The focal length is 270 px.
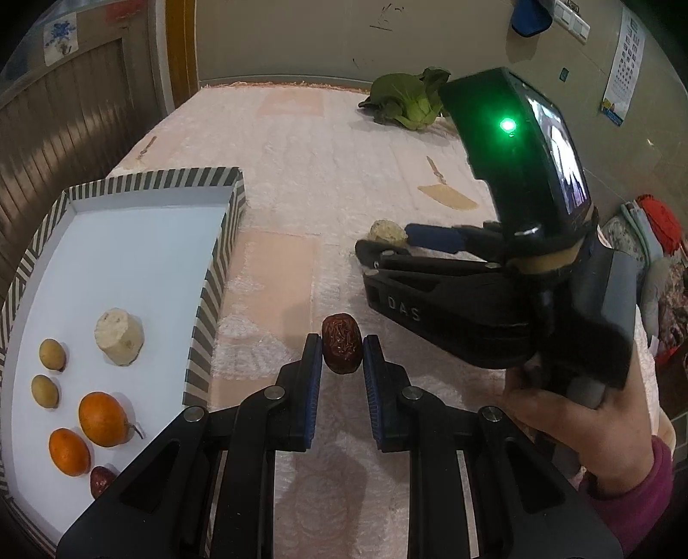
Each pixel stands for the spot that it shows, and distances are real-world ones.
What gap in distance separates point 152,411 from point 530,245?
0.20m

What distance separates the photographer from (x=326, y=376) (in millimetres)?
147

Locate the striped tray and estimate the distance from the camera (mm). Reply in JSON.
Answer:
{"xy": [213, 275], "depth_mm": 138}

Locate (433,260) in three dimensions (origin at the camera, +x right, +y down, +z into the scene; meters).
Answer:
(0.045, -0.010, 0.123)

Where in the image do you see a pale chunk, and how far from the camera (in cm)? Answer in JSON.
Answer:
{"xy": [119, 336], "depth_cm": 11.4}

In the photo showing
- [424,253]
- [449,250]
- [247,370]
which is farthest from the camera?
[424,253]

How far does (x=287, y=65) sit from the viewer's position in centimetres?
49.3

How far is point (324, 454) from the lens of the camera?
4.78 inches

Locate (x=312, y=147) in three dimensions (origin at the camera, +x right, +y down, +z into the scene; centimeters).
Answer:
(-3.2, -15.7, 28.1)

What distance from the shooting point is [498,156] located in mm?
66

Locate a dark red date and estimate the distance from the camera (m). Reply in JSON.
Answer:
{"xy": [342, 343], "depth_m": 0.110}

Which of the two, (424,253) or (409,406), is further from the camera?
(424,253)

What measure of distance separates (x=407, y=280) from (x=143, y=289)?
17.7cm

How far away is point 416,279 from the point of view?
0.362 ft

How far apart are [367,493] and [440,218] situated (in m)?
0.24

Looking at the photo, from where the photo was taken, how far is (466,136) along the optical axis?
72 mm

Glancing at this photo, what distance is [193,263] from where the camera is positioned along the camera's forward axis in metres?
0.17

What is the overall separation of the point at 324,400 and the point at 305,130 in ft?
1.03

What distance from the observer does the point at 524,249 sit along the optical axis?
0.07 m
